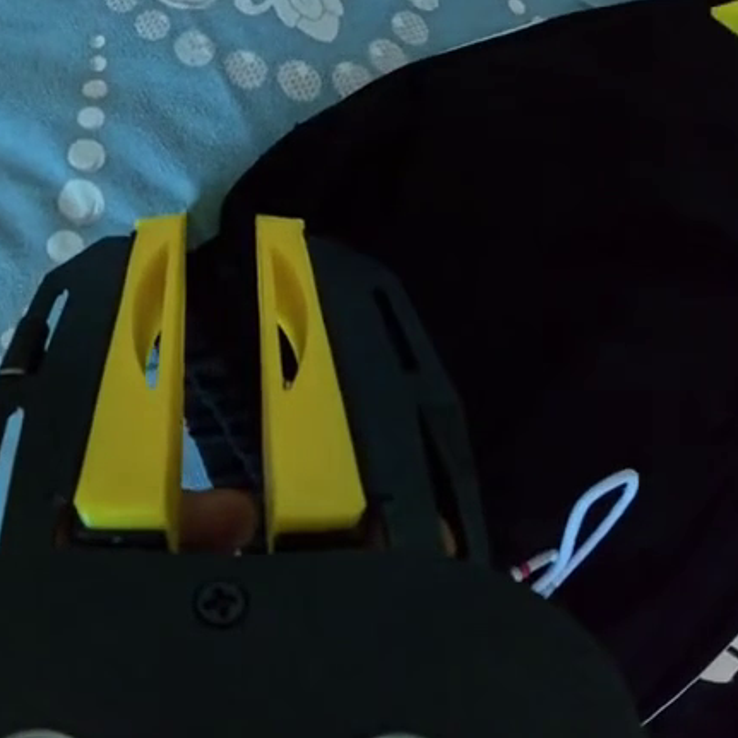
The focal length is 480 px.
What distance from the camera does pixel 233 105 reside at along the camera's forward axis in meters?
0.333

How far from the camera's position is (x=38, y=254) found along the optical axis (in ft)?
0.996

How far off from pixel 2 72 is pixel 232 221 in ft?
0.793

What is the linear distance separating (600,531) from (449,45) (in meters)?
0.514

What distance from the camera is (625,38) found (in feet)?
1.425

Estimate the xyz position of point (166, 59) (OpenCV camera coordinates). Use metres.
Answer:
(-0.153, -0.247, 0.308)

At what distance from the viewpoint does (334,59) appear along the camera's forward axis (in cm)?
35.4

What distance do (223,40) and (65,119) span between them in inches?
5.90

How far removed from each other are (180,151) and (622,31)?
504mm

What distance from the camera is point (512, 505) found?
462mm

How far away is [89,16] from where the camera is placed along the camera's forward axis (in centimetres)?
27.6

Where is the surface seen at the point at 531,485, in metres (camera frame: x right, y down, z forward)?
(0.156, 0.113, 0.461)

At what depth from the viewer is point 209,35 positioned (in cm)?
31.5

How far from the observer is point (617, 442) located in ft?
1.579

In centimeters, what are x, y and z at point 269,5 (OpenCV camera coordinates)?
(-6.8, -30.5, 32.7)

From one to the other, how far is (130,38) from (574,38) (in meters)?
0.447

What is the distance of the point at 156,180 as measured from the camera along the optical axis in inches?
12.77

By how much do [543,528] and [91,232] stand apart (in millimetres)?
497
